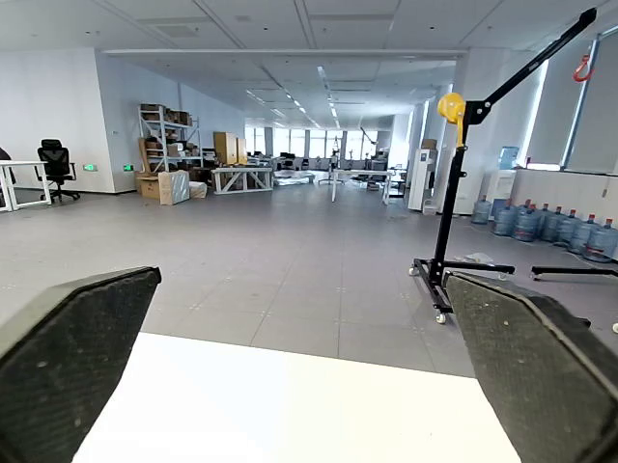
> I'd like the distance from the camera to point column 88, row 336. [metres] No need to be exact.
0.07
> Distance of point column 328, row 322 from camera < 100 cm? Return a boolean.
False
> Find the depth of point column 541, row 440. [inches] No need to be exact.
2
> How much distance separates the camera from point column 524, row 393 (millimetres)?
64
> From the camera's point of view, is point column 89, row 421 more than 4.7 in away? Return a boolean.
False
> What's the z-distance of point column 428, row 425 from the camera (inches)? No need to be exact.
13
